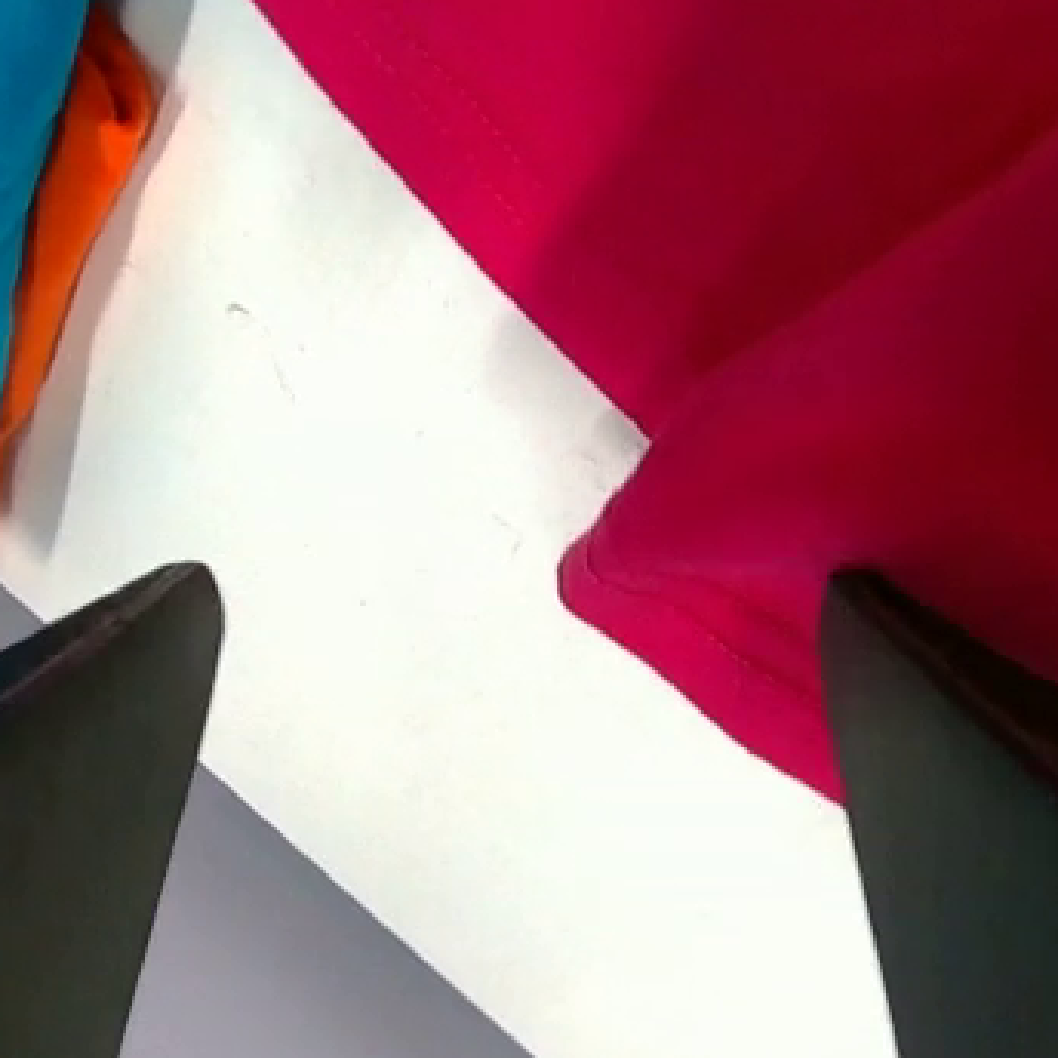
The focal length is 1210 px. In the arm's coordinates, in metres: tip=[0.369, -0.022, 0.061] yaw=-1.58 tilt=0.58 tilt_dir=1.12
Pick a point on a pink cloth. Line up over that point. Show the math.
Pink cloth: at (1001, 112)
Spot straight below the gripper: (585, 514)
Offset right in the image ≈ 0.037 m
Offset up in the image ≈ 0.056 m
Image right, in the arm's axes = (cos(yaw), sin(yaw)) = (cos(-1.58), sin(-1.58)) = (-0.009, -1.000)
Image up, in the arm's axes = (-sin(yaw), cos(yaw)) = (1.000, -0.009)
Move = offset right × image right + offset up × image up = 0.037 × (-0.009, -1.000) + 0.056 × (1.000, -0.009) = (0.056, -0.038) m
New position = tip + move = (0.369, -0.022) + (0.056, -0.038) = (0.425, -0.060) m
Distance to move = √(0.056² + (-0.038)²) = 0.068 m
Lined up before the move (within 0.02 m)? 0.068 ≥ 0.02, so no
